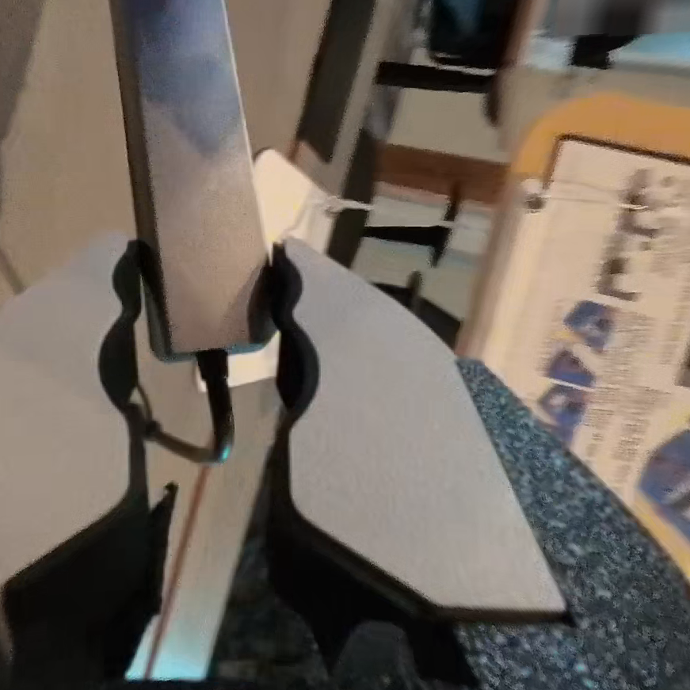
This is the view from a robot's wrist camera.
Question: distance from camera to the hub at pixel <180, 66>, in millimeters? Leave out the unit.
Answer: 134

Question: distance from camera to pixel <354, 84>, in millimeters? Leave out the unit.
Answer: 563

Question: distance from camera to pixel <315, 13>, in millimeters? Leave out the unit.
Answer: 423

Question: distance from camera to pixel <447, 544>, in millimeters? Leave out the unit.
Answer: 74

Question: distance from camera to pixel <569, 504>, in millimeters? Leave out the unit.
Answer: 82

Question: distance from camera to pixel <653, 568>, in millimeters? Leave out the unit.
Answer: 77

